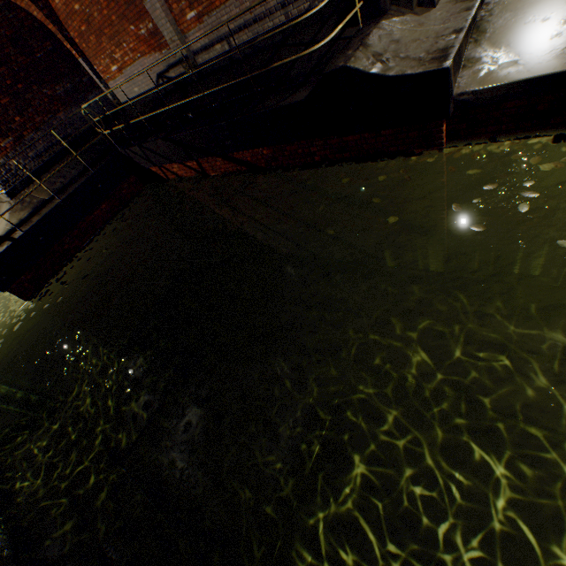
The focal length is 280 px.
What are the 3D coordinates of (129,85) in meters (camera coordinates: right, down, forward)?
(-5.19, -6.69, 9.58)

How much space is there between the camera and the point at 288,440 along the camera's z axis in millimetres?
6633

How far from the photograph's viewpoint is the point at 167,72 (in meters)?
8.42

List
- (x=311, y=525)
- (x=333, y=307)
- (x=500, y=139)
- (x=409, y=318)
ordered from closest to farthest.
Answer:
(x=500, y=139), (x=311, y=525), (x=409, y=318), (x=333, y=307)

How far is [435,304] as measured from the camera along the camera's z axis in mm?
6512

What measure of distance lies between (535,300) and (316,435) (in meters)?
5.28

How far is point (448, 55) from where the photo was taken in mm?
3635

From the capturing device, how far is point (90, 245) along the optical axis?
862 cm

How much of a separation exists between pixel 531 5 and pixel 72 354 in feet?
52.6

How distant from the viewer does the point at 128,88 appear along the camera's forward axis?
9727 millimetres

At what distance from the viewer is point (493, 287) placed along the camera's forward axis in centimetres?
585

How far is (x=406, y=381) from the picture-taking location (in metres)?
6.27

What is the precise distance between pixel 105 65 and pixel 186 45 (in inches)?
266

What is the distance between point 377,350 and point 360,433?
187 centimetres

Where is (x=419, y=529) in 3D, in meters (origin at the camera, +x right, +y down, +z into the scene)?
(2.38, 4.29, 4.93)

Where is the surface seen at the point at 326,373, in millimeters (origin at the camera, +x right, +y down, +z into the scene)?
(1109, 2297, 7172)

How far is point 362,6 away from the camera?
15.5ft

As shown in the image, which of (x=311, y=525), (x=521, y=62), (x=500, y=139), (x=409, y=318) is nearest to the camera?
(x=521, y=62)

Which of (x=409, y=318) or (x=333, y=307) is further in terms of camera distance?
(x=333, y=307)

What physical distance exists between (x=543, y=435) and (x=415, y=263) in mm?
3823

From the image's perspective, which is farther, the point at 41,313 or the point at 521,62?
the point at 41,313

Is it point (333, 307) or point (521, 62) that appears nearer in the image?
point (521, 62)

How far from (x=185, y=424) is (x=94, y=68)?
12067 millimetres
